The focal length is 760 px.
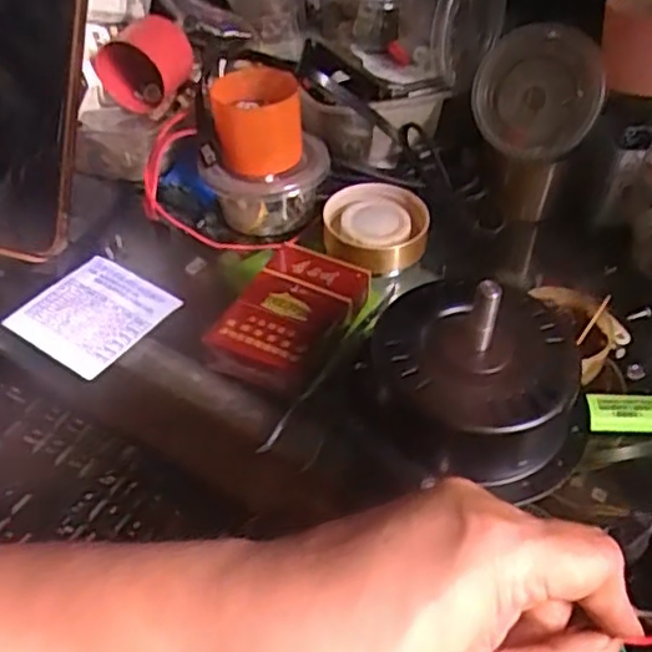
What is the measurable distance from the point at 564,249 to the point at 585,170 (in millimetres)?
57

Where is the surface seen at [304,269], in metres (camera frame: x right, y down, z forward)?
(-0.012, -0.032, 0.428)

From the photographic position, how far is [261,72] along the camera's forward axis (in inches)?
18.58

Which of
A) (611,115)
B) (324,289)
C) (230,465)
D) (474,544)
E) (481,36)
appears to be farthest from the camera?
(481,36)

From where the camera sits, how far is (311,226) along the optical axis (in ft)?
1.62

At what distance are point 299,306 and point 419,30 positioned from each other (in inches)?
8.94

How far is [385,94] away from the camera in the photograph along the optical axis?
0.48m

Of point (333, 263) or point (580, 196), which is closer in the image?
point (333, 263)

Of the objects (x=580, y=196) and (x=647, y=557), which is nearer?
(x=647, y=557)

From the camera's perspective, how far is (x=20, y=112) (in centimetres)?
129.1

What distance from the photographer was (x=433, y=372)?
312 mm

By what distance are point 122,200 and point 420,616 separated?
1.193ft

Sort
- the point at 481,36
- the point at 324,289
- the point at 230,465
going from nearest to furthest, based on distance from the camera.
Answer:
the point at 230,465, the point at 324,289, the point at 481,36

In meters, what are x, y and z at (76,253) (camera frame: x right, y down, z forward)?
(-0.150, -0.044, 0.460)

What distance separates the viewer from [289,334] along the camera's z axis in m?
0.40

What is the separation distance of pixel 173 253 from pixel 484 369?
0.26 m

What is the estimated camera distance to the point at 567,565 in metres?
0.24

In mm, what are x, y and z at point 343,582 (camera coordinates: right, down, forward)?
(6, 83, 244)

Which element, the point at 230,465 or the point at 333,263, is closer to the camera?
the point at 230,465

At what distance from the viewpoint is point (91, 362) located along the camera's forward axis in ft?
1.35

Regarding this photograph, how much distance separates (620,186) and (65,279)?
35.1 cm

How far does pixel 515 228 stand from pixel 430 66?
0.408 ft

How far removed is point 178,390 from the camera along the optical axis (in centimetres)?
40.6
